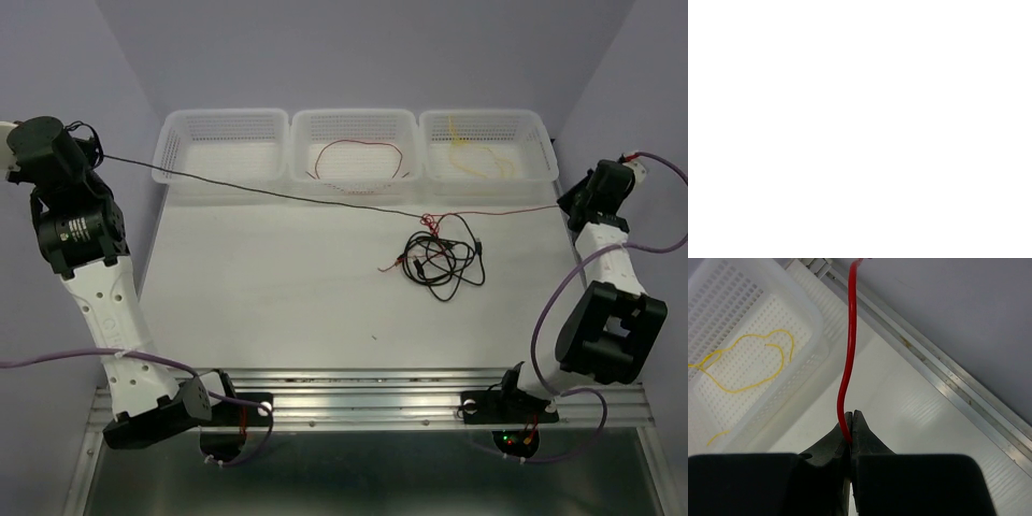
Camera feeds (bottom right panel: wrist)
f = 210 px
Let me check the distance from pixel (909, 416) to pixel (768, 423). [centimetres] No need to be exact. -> Estimated: 25 cm.
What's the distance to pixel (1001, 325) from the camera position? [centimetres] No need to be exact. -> 17 cm or so.
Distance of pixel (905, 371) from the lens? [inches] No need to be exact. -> It's about 13 in away.
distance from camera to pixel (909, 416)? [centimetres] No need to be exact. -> That's 31 cm.
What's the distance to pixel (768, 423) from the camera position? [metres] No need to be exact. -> Its depth is about 0.38 m.
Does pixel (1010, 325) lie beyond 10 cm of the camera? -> yes
